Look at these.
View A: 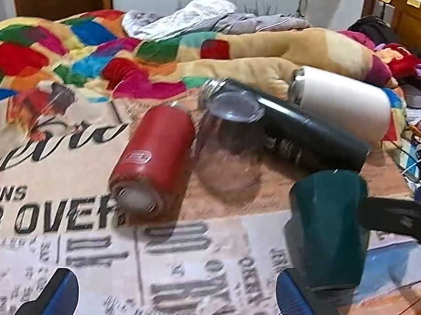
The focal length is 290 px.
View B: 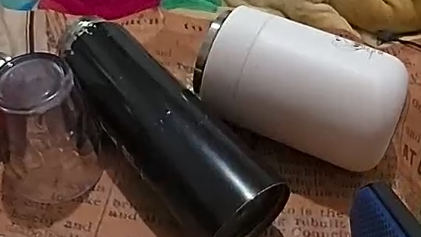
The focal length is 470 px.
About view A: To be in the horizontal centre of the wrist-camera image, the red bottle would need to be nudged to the right.
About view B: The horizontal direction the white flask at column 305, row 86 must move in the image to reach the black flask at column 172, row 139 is left.
